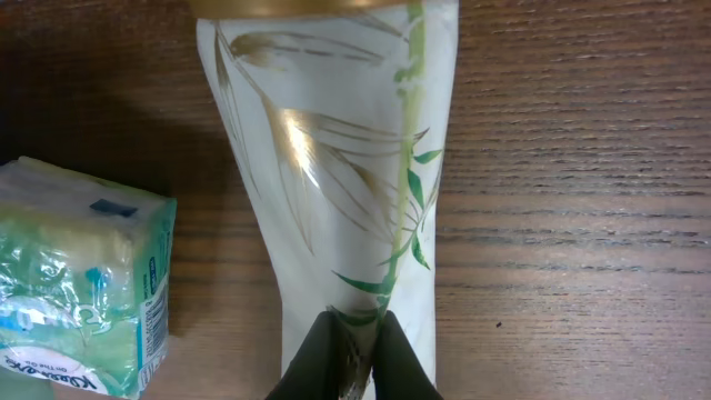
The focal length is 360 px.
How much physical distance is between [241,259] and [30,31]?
0.09 meters

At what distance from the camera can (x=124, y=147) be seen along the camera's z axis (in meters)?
0.11

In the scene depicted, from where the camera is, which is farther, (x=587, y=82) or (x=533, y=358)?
(x=533, y=358)

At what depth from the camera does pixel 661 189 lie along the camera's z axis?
10.3 cm

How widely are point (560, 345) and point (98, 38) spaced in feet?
0.59

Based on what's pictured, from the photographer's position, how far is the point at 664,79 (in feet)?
0.30

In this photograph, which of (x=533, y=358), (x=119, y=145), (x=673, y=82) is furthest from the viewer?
(x=533, y=358)

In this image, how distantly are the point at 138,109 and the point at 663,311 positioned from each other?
18.3 centimetres

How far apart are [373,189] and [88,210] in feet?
0.27

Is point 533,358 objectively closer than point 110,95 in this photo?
No

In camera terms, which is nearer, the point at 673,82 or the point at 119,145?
the point at 673,82

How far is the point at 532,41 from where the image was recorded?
8.9 centimetres

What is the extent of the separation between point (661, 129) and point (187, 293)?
0.16 metres

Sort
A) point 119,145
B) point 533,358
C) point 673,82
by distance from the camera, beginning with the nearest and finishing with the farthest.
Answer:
1. point 673,82
2. point 119,145
3. point 533,358

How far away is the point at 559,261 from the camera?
0.12 metres

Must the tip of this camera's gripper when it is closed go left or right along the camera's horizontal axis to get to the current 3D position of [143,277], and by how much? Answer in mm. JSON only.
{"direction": "left", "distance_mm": 61}

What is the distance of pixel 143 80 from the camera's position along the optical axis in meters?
0.10

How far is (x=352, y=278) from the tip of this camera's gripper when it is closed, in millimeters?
14

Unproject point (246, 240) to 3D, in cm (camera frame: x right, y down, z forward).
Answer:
(-3.7, 1.4, 12.5)

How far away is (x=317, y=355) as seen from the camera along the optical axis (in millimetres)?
69

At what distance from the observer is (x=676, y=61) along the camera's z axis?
8.8 centimetres

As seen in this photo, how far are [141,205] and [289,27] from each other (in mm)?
69

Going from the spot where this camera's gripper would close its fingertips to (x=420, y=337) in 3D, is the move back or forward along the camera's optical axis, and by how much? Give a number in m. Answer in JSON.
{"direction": "forward", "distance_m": 0.036}

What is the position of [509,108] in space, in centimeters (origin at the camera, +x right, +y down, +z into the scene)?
(4.2, -2.5, 9.7)

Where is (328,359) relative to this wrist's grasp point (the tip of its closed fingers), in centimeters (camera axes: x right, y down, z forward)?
(-0.5, -0.3, -2.4)

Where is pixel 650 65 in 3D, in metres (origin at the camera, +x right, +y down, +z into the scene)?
(0.074, -0.033, 0.089)

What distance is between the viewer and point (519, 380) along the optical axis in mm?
144
